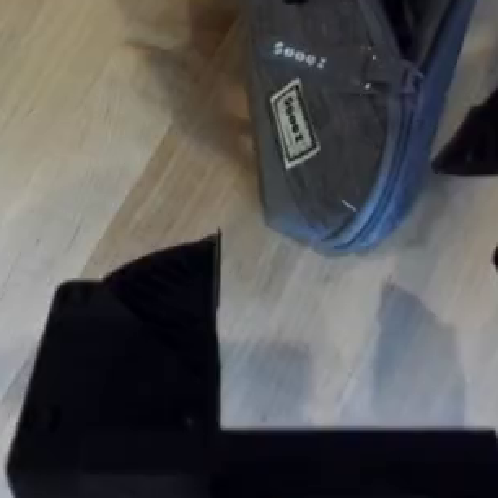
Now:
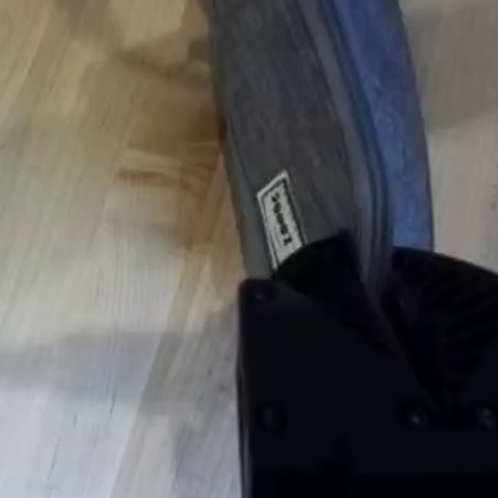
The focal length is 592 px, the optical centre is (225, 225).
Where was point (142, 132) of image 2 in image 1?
[156, 11]
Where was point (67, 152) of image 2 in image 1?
[82, 12]
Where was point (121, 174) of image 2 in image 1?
[127, 40]
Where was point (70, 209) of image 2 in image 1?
[74, 61]
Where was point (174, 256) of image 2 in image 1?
[159, 122]
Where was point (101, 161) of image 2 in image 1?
[111, 27]
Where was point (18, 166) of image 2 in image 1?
[35, 14]
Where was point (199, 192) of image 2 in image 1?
[193, 73]
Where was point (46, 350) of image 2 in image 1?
[25, 175]
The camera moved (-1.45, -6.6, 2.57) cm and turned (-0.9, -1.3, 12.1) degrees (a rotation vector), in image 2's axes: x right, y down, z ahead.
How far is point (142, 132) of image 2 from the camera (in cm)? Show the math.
Match in image 1: (156, 11)
Lens distortion: small
Without the rotation = (156, 11) rotated by (0.9, 1.3, -12.1) degrees = (125, 19)
Disparity in y = 19 - 132 = -113 px
Pixels from centre = 19 - 225 = -206 px
Depth = (focal length × move down - pixels from centre × move ahead) / disparity = (592 × (-6.6) - (-206) × 2.57) / (-113) = (-3907.2 - (-529.42)) / (-113) = -3377.78 / (-113) = 29.9 cm
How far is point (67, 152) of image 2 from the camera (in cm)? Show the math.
Match in image 1: (82, 12)
Lens distortion: small
Without the rotation = (82, 12) rotated by (0.9, 1.3, -12.1) degrees = (53, 36)
Disparity in y = 36 - 152 = -116 px
Pixels from centre = 36 - 225 = -189 px
Depth = (focal length × move down - pixels from centre × move ahead) / disparity = (592 × (-6.6) - (-189) × 2.57) / (-116) = (-3907.2 - (-485.73)) / (-116) = -3421.47 / (-116) = 29.5 cm
